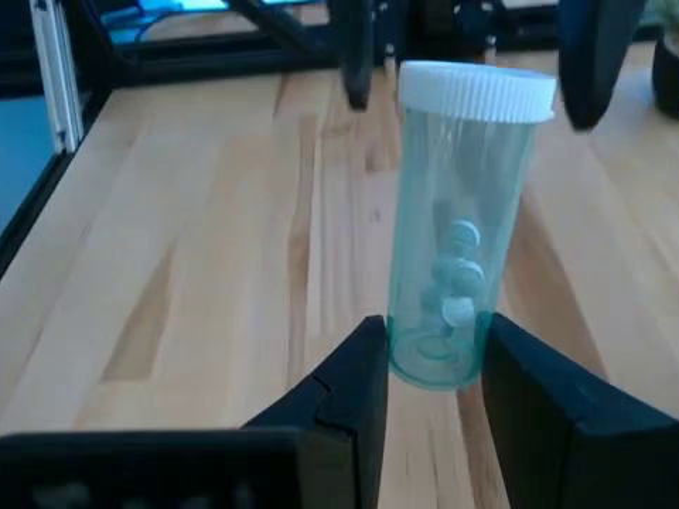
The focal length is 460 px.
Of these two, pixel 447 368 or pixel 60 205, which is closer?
pixel 447 368

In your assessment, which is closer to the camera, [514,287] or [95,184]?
[514,287]

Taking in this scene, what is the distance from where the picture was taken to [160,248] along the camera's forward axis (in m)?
0.366

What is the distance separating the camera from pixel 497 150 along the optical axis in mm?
82

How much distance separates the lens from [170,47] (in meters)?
0.546

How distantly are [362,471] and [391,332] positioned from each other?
37mm

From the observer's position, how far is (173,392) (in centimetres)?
28.5

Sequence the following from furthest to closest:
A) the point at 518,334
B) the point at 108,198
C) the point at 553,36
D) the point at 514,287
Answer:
1. the point at 553,36
2. the point at 108,198
3. the point at 514,287
4. the point at 518,334

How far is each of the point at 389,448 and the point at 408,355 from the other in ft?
0.549

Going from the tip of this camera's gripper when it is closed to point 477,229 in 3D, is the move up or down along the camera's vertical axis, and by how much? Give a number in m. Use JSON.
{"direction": "up", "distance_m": 0.024}

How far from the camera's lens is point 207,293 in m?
0.331

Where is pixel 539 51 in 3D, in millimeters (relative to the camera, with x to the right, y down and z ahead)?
(222, -225, 485)

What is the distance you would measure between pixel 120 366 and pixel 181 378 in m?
0.043

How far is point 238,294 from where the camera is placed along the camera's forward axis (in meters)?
0.326

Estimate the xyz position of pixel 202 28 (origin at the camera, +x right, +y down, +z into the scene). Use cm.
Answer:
(-16.7, -28.0, 58.8)

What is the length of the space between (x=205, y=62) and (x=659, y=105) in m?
0.465

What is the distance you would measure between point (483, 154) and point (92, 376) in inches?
11.68

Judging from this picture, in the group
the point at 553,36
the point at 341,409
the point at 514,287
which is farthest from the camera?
the point at 553,36

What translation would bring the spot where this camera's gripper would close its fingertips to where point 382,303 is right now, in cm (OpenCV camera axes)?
(0.6, 1.4, 19.7)

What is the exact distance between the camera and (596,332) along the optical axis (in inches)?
10.49

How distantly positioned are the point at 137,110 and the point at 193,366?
325mm

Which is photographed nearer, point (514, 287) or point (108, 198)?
point (514, 287)

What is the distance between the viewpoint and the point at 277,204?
0.381m

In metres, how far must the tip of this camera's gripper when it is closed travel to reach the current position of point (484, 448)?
0.163

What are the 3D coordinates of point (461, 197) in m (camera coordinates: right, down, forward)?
(0.024, -0.011, 0.086)

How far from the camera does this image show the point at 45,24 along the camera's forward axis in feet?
1.515

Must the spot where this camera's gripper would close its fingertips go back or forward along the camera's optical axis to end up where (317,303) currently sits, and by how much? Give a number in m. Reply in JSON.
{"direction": "forward", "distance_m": 0.204}
